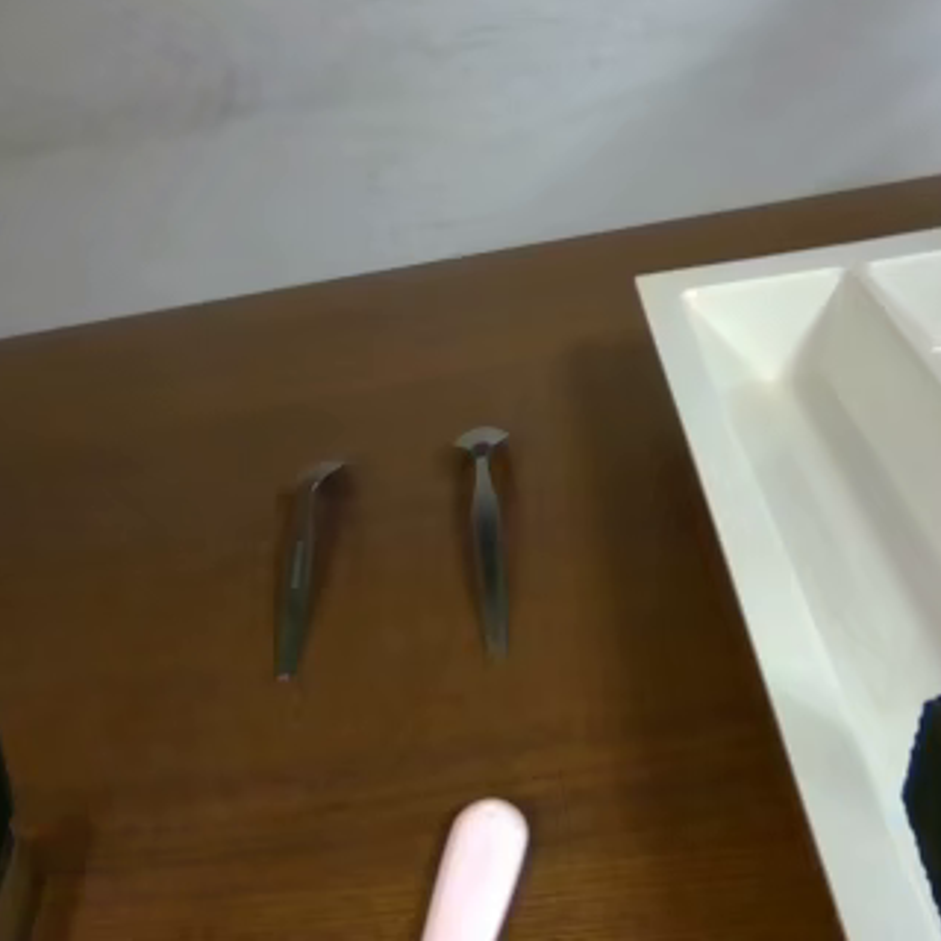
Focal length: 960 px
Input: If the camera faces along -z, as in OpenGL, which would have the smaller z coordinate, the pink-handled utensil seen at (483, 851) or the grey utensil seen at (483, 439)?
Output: The grey utensil
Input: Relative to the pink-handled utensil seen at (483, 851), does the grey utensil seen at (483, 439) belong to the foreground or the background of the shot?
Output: The background
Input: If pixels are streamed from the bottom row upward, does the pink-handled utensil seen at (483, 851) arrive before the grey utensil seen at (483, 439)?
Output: Yes
